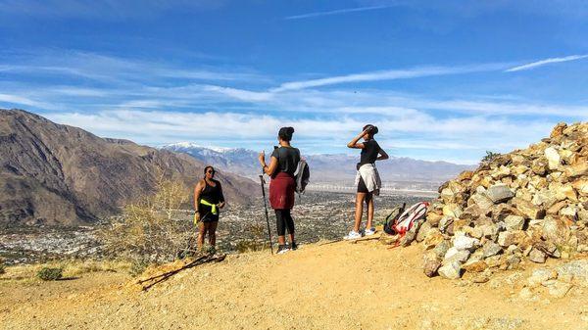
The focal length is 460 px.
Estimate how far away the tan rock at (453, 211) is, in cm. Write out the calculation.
Endpoints: (442, 211), (461, 211)
Physical span ≈ 37.5 cm
Apparent span = 461 − 442 = 19 px
Depth = focal length × physical span / apparent span = 460 × 37.5 / 19 = 907.9 cm
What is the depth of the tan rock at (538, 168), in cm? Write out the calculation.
Endpoints: (539, 158), (539, 175)
Physical span ≈ 31.9 cm
Apparent span = 175 − 158 = 17 px
Depth = focal length × physical span / apparent span = 460 × 31.9 / 17 = 863.2 cm
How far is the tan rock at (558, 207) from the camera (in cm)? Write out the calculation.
Endpoints: (549, 214), (565, 201)
Physical span ≈ 34.9 cm
Apparent span = √((565 − 549)² + (214 − 201)²) = 21 px
Depth = focal length × physical span / apparent span = 460 × 34.9 / 21 = 764.5 cm
